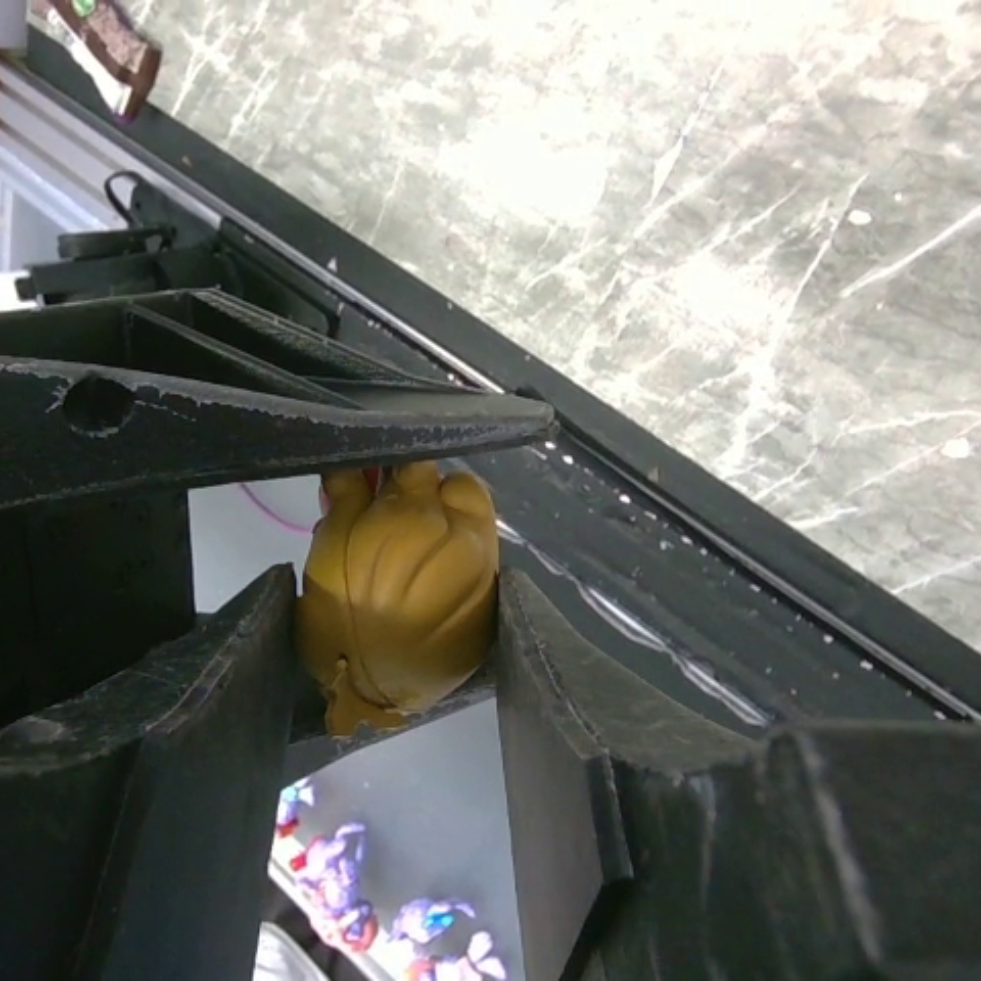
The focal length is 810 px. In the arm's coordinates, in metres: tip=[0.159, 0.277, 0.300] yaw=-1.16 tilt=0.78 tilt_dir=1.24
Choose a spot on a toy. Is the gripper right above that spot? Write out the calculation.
Toy: pixel (397, 603)
Spot straight below the gripper: (790, 336)
Gap right in the image ≈ 0.011 m, ignoring height (the point only appears left of the landing spot because of the viewpoint)
Gap up in the image ≈ 0.006 m, ignoring height (the point only appears below the landing spot because of the viewpoint)
Image right, in the arm's axes = (cos(yaw), sin(yaw)) = (cos(-1.16), sin(-1.16)) = (0.399, -0.917)
Image up, in the arm's axes = (-sin(yaw), cos(yaw)) = (0.917, 0.399)
Move = gap right × image right + gap up × image up = 0.011 × (0.399, -0.917) + 0.006 × (0.917, 0.399) = (0.010, -0.008) m
Target = tip + move = (0.159, 0.277) + (0.010, -0.008) = (0.169, 0.269) m
Distance to move = √(0.010² + (-0.008)²) = 0.013 m
Lined up (within 0.02 m)? 0.013 < 0.02, so yes
